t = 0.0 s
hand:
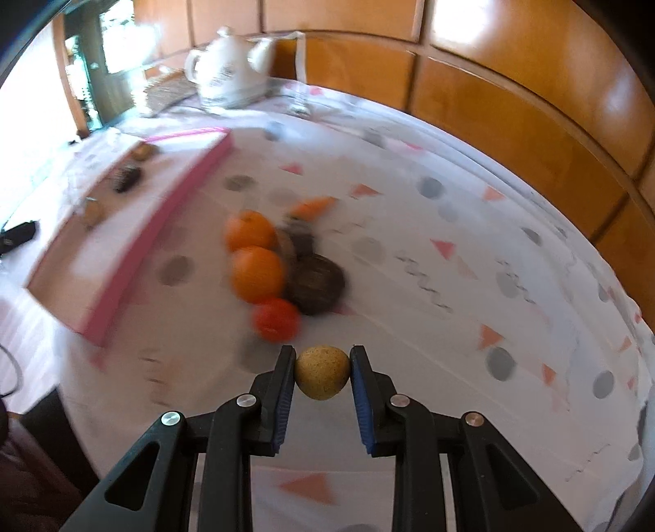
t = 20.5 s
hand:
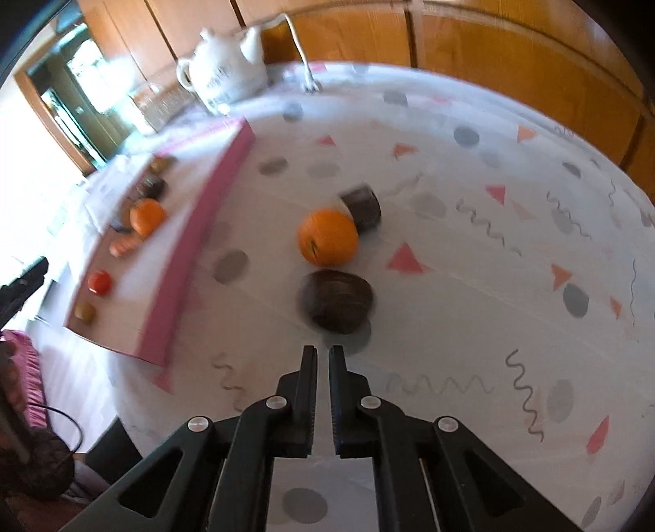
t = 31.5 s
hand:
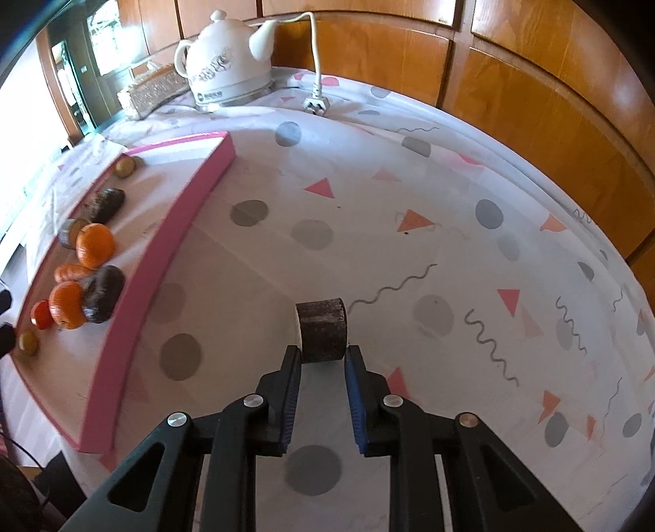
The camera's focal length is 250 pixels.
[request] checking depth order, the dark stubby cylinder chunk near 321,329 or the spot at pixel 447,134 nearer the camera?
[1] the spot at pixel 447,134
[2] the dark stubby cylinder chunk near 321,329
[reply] 2
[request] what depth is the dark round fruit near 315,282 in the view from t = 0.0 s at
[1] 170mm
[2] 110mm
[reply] 1
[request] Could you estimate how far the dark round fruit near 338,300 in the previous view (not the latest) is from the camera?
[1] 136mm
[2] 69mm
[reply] 1
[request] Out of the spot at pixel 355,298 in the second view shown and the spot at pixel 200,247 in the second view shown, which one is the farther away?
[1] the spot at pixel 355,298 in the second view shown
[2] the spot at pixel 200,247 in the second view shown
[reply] 2
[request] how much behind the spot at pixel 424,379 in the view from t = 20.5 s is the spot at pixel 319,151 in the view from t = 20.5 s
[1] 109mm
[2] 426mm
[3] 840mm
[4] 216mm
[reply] 1
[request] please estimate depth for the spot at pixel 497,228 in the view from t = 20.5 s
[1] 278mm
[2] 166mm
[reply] 2
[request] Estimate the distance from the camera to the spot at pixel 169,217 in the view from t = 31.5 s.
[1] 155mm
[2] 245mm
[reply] 1
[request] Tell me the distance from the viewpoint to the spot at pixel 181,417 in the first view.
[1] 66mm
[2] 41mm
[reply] 1
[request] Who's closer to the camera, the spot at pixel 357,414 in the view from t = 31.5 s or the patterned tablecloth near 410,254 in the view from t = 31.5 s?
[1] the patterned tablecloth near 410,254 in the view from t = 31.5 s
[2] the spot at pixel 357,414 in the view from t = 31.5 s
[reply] 2
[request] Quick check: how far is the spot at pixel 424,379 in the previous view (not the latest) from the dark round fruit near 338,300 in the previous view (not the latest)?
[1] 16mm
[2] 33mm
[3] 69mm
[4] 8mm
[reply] 3
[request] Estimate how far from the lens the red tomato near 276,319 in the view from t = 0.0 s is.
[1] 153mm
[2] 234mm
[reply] 1
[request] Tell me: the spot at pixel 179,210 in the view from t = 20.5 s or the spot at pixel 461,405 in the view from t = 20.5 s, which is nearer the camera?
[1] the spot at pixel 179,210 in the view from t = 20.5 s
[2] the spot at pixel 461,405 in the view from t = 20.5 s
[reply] 2
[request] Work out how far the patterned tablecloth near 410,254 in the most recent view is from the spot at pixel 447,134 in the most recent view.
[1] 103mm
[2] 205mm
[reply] 2
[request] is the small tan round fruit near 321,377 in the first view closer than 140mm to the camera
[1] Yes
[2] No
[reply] 1
